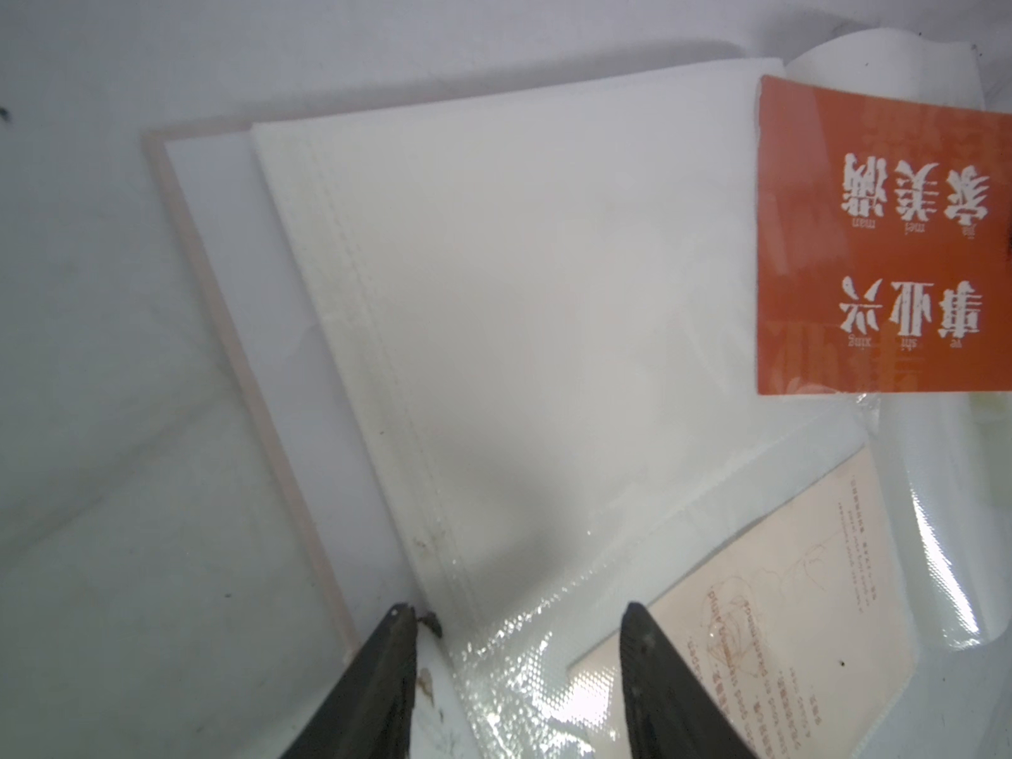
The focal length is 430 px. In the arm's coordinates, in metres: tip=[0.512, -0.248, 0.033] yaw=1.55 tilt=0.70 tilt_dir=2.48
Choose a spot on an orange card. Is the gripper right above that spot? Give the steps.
Orange card: at (903, 302)
Where the gripper would land: (489, 607)
Offset right in the image ≈ 0.153 m
Offset up in the image ≈ 0.081 m
Image right, in the arm's axes = (cos(yaw), sin(yaw)) = (cos(1.55), sin(1.55)) = (0.021, 1.000)
Image up, in the arm's axes = (-sin(yaw), cos(yaw)) = (-1.000, 0.021)
Move = offset right × image right + offset up × image up = 0.153 × (0.021, 1.000) + 0.081 × (-1.000, 0.021) = (-0.078, 0.155) m
Goal = tip + move = (0.512, -0.248) + (-0.078, 0.155) = (0.434, -0.093) m
Length of the move = √((-0.078)² + 0.155²) = 0.174 m
Lined up (within 0.02 m)? 0.174 ≥ 0.02, so no
